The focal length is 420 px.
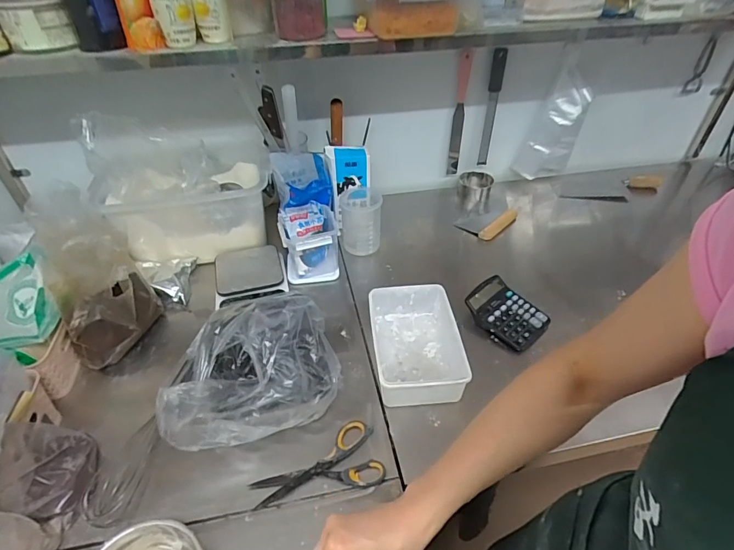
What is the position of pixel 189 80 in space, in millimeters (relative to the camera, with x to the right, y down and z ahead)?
(-339, -373, 804)

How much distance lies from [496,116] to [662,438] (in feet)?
3.17

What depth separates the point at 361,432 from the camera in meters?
0.65

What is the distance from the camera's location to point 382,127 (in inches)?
43.94

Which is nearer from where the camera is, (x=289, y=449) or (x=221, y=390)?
(x=221, y=390)

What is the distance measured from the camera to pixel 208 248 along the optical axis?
3.126 ft

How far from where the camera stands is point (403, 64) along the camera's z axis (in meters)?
0.85

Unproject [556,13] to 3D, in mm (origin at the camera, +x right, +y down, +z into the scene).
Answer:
(370, -510, 821)

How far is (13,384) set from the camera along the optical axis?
0.58 metres

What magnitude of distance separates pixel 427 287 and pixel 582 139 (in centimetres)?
74.6

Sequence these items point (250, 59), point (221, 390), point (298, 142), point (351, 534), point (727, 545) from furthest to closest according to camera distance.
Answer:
point (298, 142)
point (250, 59)
point (221, 390)
point (351, 534)
point (727, 545)

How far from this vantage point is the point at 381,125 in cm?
110.7

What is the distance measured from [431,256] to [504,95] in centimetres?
44.3

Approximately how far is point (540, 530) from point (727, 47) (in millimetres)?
1310

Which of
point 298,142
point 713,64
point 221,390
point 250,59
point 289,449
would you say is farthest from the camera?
point 713,64

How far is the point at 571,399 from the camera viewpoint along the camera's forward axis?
40.7 centimetres

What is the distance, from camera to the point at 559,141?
45.47 inches

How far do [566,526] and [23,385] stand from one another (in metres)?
0.73

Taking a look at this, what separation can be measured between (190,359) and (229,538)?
313mm

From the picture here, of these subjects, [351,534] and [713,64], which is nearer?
[351,534]

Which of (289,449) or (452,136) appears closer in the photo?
(289,449)

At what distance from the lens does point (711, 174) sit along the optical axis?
4.357ft

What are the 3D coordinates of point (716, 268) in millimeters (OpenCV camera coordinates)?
(224, -4, 270)
